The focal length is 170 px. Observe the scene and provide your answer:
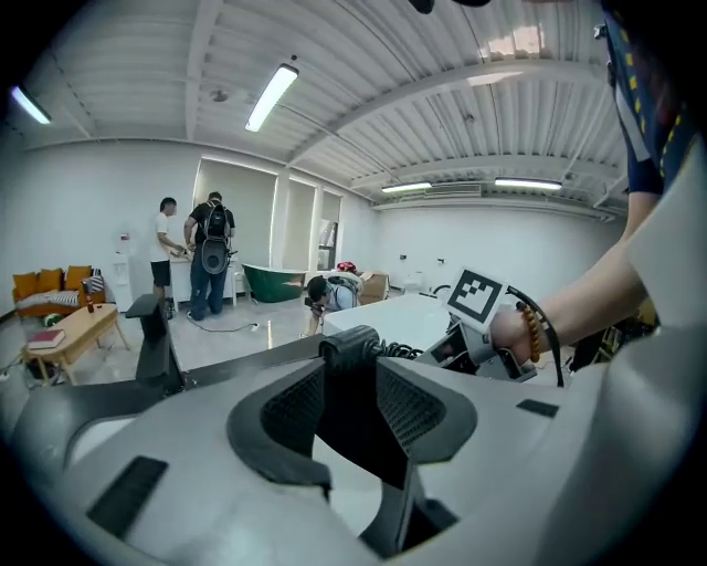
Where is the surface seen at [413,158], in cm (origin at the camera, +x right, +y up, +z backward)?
(119.6, 232.2, -267.3)

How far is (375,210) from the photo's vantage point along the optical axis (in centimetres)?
528.0

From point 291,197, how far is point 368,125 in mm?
2251

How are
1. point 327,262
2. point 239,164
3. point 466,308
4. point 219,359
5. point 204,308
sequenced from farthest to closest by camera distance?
point 327,262
point 239,164
point 204,308
point 219,359
point 466,308

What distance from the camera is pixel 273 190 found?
3.14 m

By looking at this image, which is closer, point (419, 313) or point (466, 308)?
point (466, 308)

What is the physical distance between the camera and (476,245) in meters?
3.52

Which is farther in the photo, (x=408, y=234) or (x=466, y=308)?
(x=408, y=234)

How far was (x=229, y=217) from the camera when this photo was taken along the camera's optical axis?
1.91 meters

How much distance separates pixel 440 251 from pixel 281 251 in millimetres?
4026

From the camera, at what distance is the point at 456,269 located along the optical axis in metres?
3.92

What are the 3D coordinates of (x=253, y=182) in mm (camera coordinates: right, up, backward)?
(-1967, 1947, -2794)

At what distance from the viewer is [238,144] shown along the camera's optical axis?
6.933 ft

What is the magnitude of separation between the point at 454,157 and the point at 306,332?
379.2cm

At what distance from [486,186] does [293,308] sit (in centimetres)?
497.5

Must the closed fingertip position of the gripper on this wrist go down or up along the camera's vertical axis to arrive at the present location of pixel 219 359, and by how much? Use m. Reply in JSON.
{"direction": "down", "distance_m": 0.695}

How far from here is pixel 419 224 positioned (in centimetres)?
449.2

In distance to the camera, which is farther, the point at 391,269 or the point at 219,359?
the point at 391,269

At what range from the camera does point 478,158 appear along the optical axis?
2.04 meters

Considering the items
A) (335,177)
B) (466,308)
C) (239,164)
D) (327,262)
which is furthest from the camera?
(327,262)

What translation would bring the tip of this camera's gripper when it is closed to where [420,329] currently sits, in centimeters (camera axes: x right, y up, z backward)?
(46.4, -29.3, -95.6)

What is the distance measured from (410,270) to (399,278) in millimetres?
439

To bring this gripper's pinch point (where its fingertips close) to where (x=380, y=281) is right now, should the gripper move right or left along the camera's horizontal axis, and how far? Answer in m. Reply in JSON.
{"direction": "right", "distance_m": 0.567}

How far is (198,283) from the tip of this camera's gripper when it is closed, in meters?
2.66

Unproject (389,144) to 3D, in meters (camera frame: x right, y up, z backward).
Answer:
(0.655, 2.331, -2.365)

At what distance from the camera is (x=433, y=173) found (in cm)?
269.3

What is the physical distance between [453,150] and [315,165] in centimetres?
281.7
